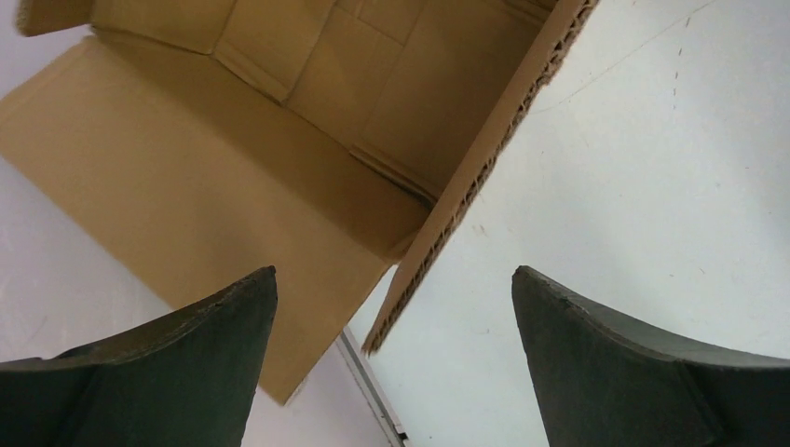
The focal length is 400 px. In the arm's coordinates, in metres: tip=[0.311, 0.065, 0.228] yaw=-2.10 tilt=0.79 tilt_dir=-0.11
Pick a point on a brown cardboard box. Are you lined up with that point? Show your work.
Brown cardboard box: pixel (245, 134)
Going straight down, the gripper lands at: (490, 207)
Offset right in the picture ≈ -0.156 m
Offset up in the picture ≈ 0.061 m
Picture right, in the arm's axes = (cos(yaw), sin(yaw)) = (cos(-2.10), sin(-2.10)) = (-0.505, -0.863)
Picture up, in the arm's axes = (-sin(yaw), cos(yaw)) = (0.863, -0.505)
Move = offset right · picture right + offset up · picture up = -0.156 · (-0.505, -0.863) + 0.061 · (0.863, -0.505) = (0.131, 0.104) m
New position = tip + move = (0.311, 0.065) + (0.131, 0.104) = (0.442, 0.169) m
Length of the move = √(0.131² + 0.104²) = 0.167 m
Lined up (within 0.02 m)? 0.167 ≥ 0.02, so no
